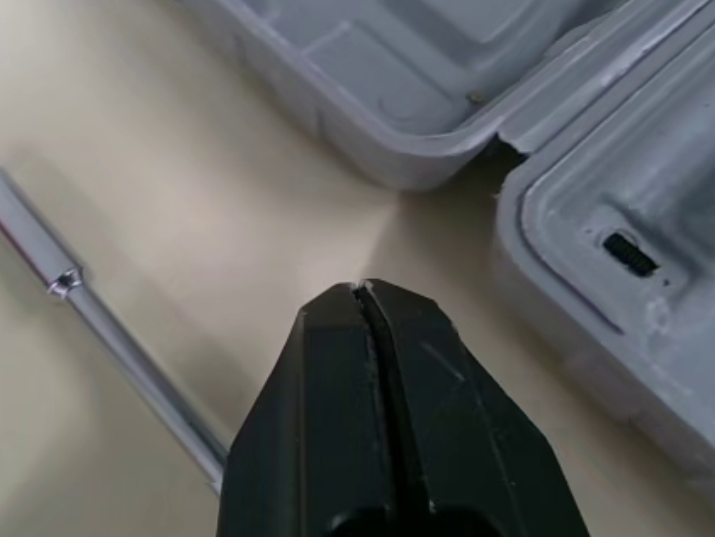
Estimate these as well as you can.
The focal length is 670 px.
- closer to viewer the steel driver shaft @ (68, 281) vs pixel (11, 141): the steel driver shaft @ (68, 281)
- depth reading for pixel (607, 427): 122 mm
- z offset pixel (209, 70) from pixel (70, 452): 39 mm
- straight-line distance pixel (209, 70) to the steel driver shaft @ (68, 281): 62 mm
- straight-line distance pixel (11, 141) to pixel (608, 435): 135 mm
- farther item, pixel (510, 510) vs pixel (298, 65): pixel (298, 65)
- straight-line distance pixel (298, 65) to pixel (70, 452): 82 mm
